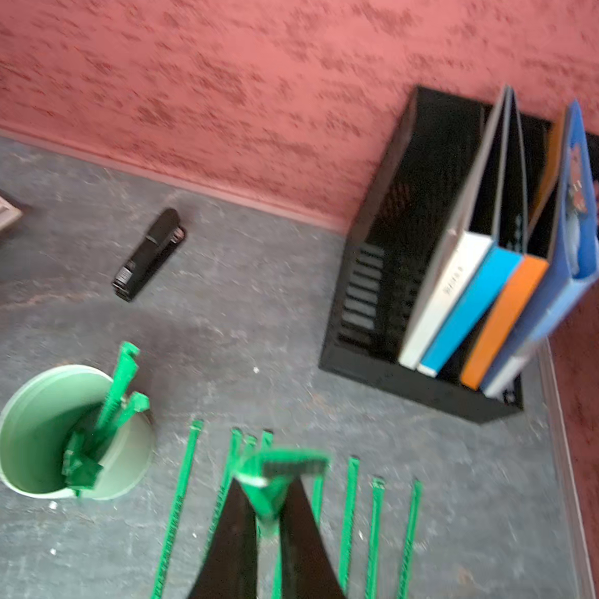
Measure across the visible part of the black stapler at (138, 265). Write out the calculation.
Actual size ≈ 14.5 cm
Edge pixels: (116, 292), (179, 218)
Size in pixels = √((179 - 116)² + (292 - 218)²) = 97 px
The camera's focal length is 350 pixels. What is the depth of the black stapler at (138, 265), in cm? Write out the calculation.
Distance from the camera = focal length × actual size / size in pixels = 350 × 14.5 / 97 = 52.3 cm
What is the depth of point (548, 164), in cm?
35.8
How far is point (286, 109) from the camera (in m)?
0.516
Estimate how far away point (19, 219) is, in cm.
58.6
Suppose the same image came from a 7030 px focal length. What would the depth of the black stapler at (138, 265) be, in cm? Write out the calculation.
Distance from the camera = focal length × actual size / size in pixels = 7030 × 14.5 / 97 = 1050.9 cm
